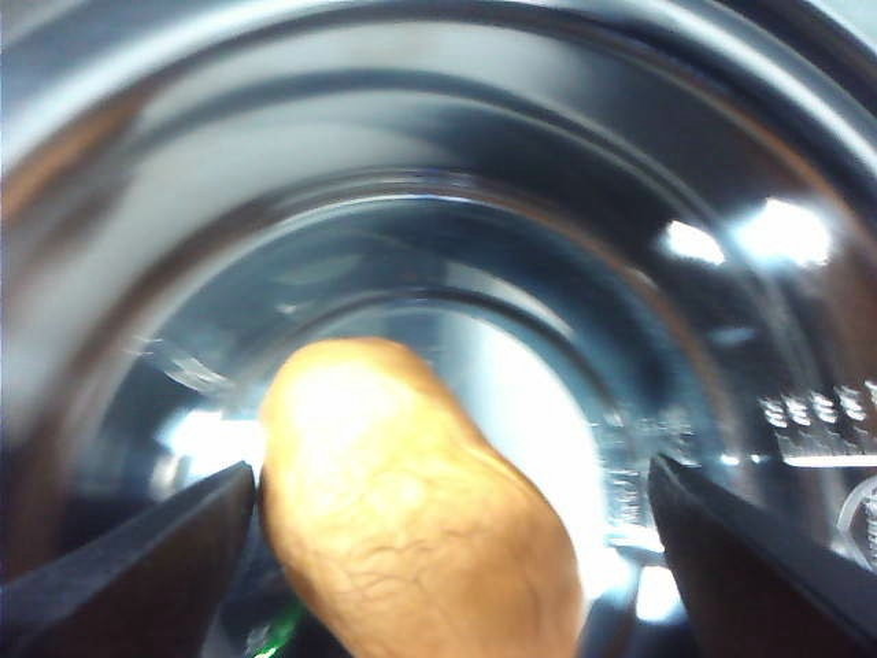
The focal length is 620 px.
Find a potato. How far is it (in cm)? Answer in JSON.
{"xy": [409, 535], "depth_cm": 10.4}
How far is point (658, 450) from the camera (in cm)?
18.9
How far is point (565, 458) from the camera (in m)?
0.21
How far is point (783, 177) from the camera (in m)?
0.14
